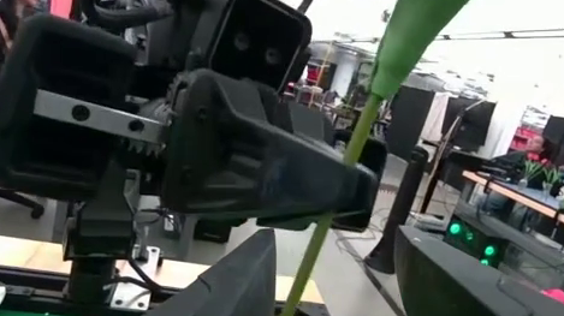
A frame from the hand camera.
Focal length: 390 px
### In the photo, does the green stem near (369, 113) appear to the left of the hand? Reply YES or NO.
NO

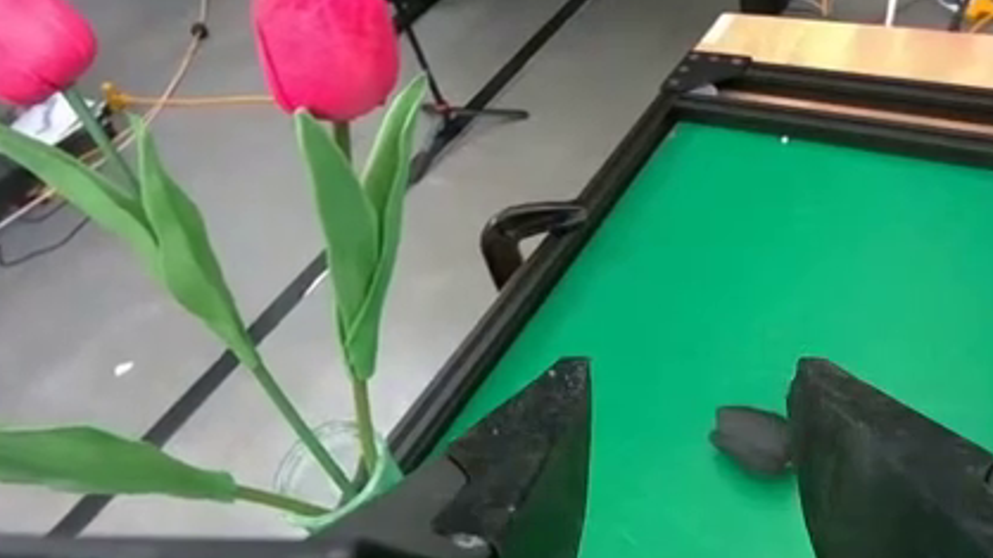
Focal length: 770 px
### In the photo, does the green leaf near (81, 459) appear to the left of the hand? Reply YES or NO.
YES

